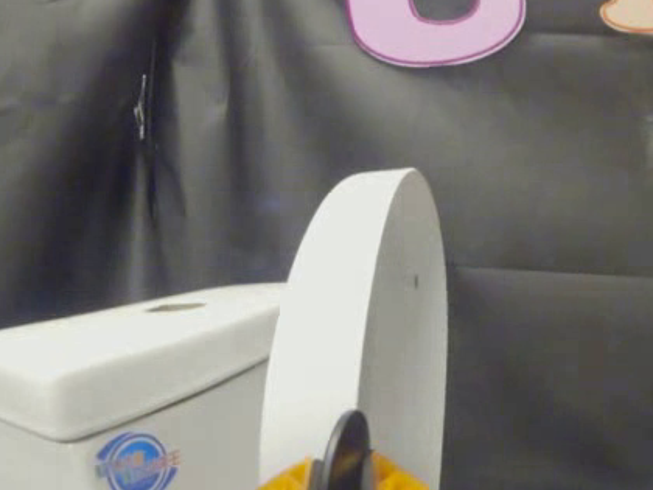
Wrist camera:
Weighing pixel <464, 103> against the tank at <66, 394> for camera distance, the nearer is the tank at <66, 394>.
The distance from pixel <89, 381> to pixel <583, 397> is 0.648 metres.
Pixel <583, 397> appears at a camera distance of 0.618 metres.
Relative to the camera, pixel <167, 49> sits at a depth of 0.743 metres.
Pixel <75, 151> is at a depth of 0.577 metres.
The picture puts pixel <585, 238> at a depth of 0.626 metres.
